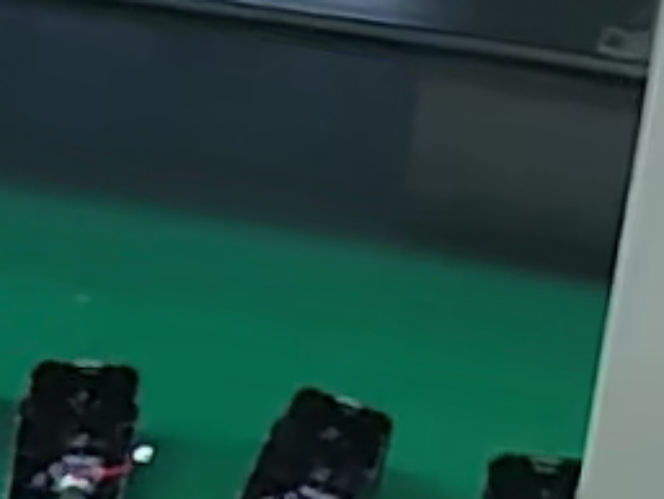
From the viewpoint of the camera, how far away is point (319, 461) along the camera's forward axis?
22.67 inches

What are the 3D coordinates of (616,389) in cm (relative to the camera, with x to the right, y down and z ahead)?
(7.7, 3.8, 38.5)

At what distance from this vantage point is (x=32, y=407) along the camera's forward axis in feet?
1.941

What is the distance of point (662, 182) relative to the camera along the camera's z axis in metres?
0.345

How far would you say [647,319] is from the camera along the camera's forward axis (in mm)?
367

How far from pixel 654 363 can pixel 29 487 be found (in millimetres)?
298

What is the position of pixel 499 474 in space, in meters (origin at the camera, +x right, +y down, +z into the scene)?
(0.064, 0.086, 0.546)

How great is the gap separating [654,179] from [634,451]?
0.088 m

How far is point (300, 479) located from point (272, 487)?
1.2 cm

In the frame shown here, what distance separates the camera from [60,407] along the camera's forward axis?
0.593 metres

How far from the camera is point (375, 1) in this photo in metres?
1.057

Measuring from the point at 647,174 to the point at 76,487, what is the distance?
31.7 centimetres

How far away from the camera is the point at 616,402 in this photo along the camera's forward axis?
388mm

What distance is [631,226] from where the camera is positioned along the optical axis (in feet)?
1.174

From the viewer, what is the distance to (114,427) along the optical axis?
0.592 metres

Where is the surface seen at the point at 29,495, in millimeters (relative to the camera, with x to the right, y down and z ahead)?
(-120, 98, 579)
